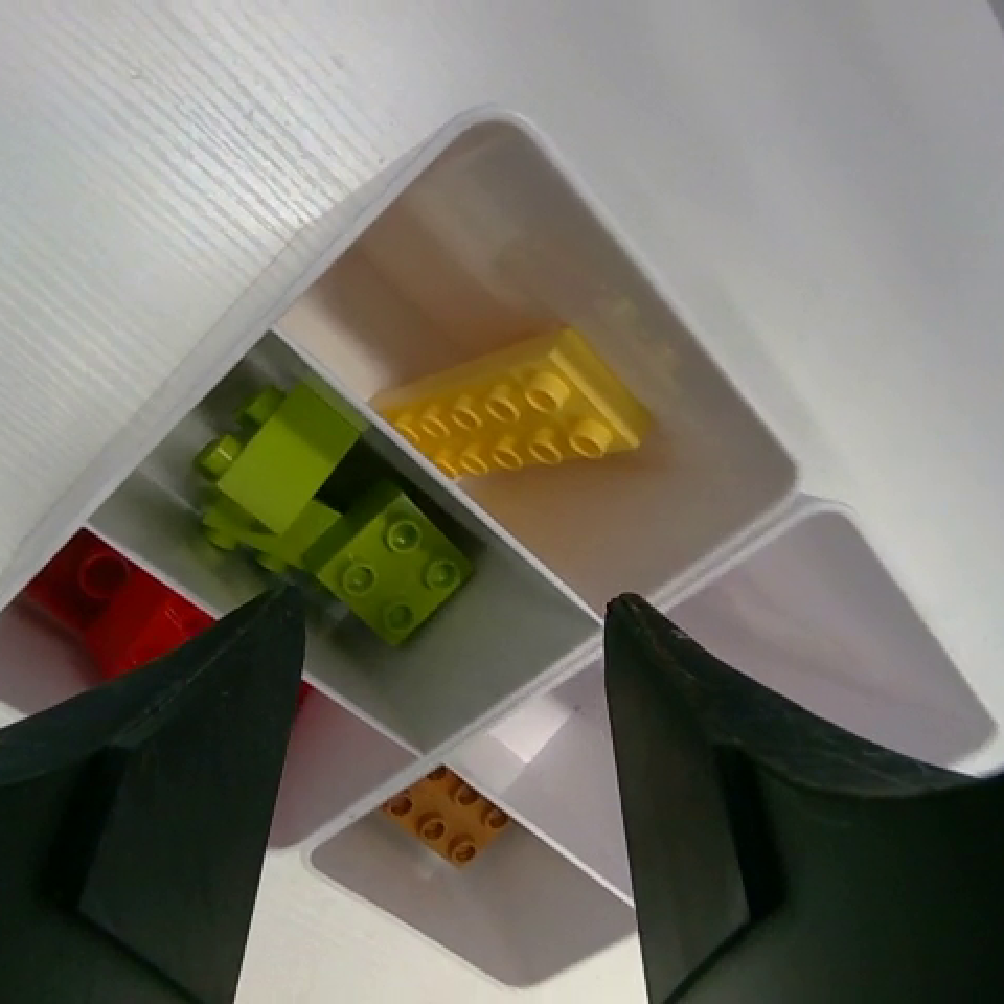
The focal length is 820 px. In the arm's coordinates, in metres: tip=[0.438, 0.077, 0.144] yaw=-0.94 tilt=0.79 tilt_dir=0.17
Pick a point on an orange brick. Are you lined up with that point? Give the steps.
Orange brick: pixel (446, 812)
Going straight down, the gripper lands at: (348, 533)
Gap right in the image ≈ 0.038 m
Gap up in the image ≈ -0.104 m
Image right, in the arm's axes = (cos(yaw), sin(yaw)) = (cos(-0.94), sin(-0.94)) = (0.590, -0.808)
Image up, in the arm's axes = (-sin(yaw), cos(yaw)) = (0.808, 0.590)
Move = gap right × image right + gap up × image up = 0.038 × (0.590, -0.808) + (-0.104) × (0.808, 0.590) = (-0.062, -0.092) m
New position = tip + move = (0.438, 0.077) + (-0.062, -0.092) = (0.376, -0.015) m
Distance to move = √((-0.062)² + (-0.092)²) = 0.111 m
Lined up (within 0.02 m)? 0.111 ≥ 0.02, so no
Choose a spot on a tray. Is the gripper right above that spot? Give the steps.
Tray: pixel (452, 134)
Going straight down, the gripper lands at: (348, 533)
Gap right in the image ≈ -0.004 m
Gap up in the image ≈ 0.078 m
Image right, in the arm's axes = (cos(yaw), sin(yaw)) = (cos(-0.94), sin(-0.94)) = (0.590, -0.808)
Image up, in the arm's axes = (-sin(yaw), cos(yaw)) = (0.808, 0.590)
Move = gap right × image right + gap up × image up = -0.004 × (0.590, -0.808) + 0.078 × (0.808, 0.590) = (0.061, 0.049) m
New position = tip + move = (0.438, 0.077) + (0.061, 0.049) = (0.499, 0.126) m
Distance to move = √(0.061² + 0.049²) = 0.078 m
Lined up (within 0.02 m)? 0.078 ≥ 0.02, so no
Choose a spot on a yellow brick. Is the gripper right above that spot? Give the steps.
Yellow brick: pixel (519, 419)
Going straight down, the gripper lands at: (348, 533)
Gap right in the image ≈ 0.037 m
Gap up in the image ≈ 0.030 m
Image right, in the arm's axes = (cos(yaw), sin(yaw)) = (cos(-0.94), sin(-0.94)) = (0.590, -0.808)
Image up, in the arm's axes = (-sin(yaw), cos(yaw)) = (0.808, 0.590)
Move = gap right × image right + gap up × image up = 0.037 × (0.590, -0.808) + 0.030 × (0.808, 0.590) = (0.046, -0.012) m
New position = tip + move = (0.438, 0.077) + (0.046, -0.012) = (0.484, 0.065) m
Distance to move = √(0.046² + (-0.012)²) = 0.048 m
Lined up (within 0.02 m)? 0.048 ≥ 0.02, so no
